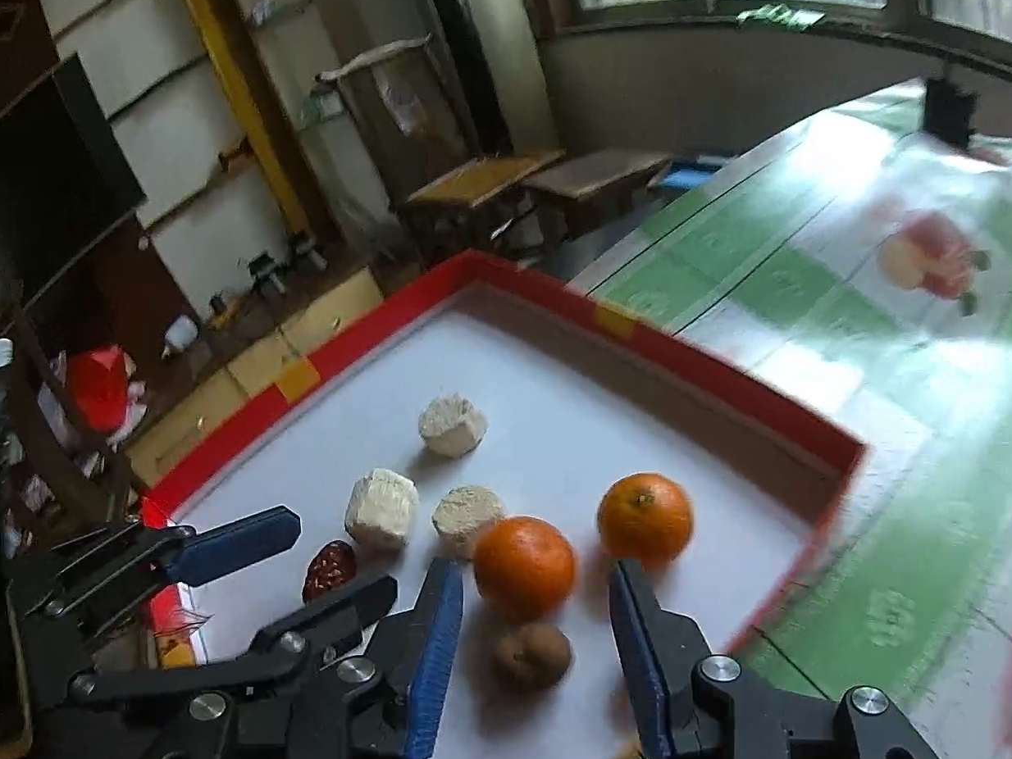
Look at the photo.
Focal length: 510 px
Of the wrinkled red date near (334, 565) or the orange near (525, 565), which would a right-moving sweep hit last?
the orange
For the wrinkled red date to be kept by the crop, which half of the frame should be trimmed off, right or left?
right
